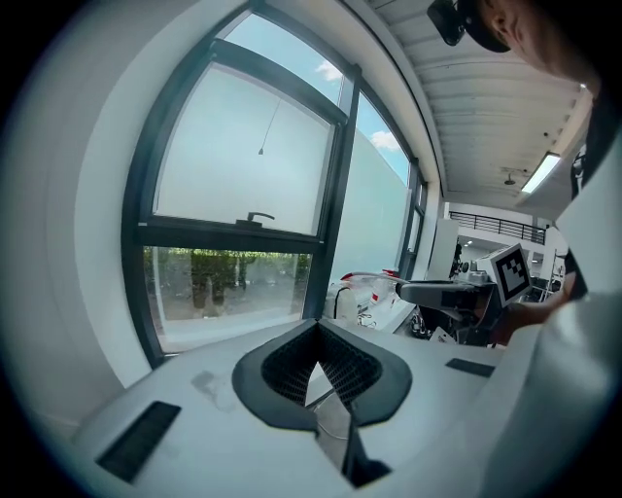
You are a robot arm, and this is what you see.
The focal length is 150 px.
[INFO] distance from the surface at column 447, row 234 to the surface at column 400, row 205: 1398 mm
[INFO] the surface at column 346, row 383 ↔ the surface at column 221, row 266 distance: 722 mm
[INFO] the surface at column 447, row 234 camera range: 2177 mm
